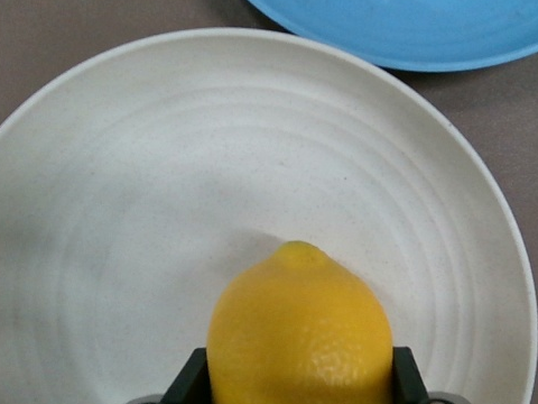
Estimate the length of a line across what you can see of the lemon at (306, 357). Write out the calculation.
Actual size ≈ 5.7 cm
Edges: (207, 357), (391, 357)
Size in the image = 391 - 207 = 184 px
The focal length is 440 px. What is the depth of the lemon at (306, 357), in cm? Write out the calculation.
Distance from the camera = focal length * actual size / size in the image = 440 * 5.7 / 184 = 13.6 cm
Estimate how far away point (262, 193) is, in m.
0.177
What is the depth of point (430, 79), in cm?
17.9
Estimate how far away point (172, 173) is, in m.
0.176
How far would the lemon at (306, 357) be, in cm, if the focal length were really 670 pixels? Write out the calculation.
Distance from the camera = focal length * actual size / size in the image = 670 * 5.7 / 184 = 20.8 cm
